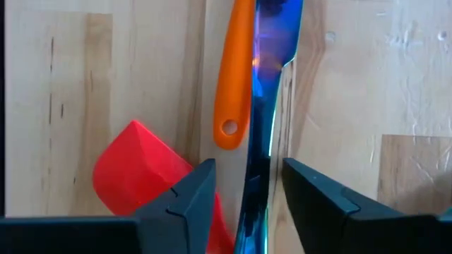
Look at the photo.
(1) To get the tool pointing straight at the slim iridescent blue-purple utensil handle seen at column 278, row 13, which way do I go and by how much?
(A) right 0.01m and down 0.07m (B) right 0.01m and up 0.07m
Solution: B
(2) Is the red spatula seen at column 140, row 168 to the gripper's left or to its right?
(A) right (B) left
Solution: B
